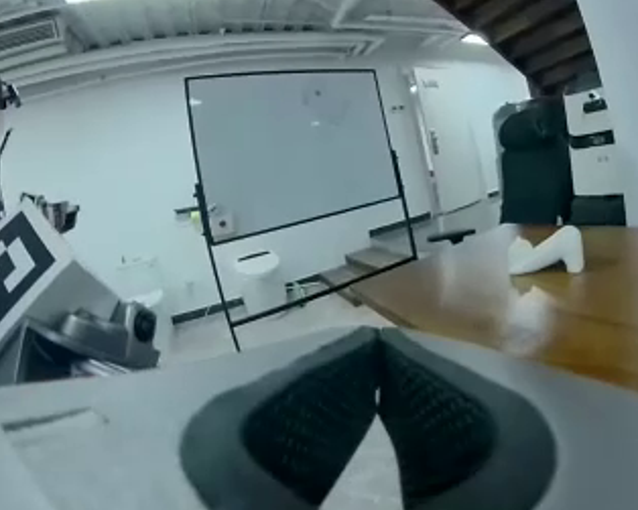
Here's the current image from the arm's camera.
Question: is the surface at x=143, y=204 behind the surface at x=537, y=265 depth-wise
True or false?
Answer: true

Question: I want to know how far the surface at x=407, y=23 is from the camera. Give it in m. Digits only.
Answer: 2.6

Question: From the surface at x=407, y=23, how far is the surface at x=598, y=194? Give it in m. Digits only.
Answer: 2.6

